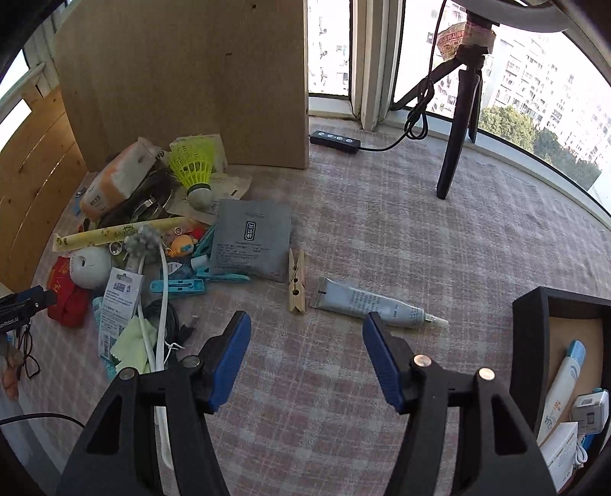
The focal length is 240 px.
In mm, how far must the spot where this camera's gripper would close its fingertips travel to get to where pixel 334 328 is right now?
68

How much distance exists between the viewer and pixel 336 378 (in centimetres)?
16.8

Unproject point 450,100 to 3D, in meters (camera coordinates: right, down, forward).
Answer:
(0.230, -0.246, 0.264)

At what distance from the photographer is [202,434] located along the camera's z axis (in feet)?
0.146

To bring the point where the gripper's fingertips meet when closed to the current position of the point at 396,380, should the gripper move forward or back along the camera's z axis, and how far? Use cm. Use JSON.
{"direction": "back", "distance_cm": 6.1}

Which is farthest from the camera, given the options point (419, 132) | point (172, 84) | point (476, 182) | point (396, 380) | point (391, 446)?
point (419, 132)

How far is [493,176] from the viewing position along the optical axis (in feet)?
0.849

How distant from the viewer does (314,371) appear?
0.173 metres

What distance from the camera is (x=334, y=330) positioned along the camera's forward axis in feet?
0.616

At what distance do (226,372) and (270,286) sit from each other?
133 millimetres

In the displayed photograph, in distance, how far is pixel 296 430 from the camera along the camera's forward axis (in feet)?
0.490

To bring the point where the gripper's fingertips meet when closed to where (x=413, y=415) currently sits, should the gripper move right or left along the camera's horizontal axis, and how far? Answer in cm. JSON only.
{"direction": "right", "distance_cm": 3.1}

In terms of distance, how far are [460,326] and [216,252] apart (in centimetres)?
23.5

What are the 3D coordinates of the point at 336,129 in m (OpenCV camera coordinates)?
(0.045, -0.186, 0.313)

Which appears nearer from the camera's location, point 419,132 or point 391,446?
point 391,446

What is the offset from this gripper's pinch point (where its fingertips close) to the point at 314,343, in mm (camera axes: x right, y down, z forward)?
(6, 37, 54)

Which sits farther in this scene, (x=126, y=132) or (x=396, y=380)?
(x=126, y=132)

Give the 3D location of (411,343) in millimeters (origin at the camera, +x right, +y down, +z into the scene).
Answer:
(90, 76, 176)

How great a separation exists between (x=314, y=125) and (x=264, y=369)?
32.7 centimetres

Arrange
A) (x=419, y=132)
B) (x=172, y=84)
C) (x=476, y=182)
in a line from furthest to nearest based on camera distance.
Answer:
(x=419, y=132)
(x=476, y=182)
(x=172, y=84)

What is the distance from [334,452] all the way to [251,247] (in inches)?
7.63

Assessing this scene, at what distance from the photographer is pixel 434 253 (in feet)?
0.698

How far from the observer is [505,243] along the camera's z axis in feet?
0.689

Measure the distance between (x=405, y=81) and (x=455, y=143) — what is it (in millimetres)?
157

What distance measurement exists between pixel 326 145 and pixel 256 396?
0.987 ft

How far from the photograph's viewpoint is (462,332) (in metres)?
0.173

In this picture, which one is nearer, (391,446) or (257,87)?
(391,446)
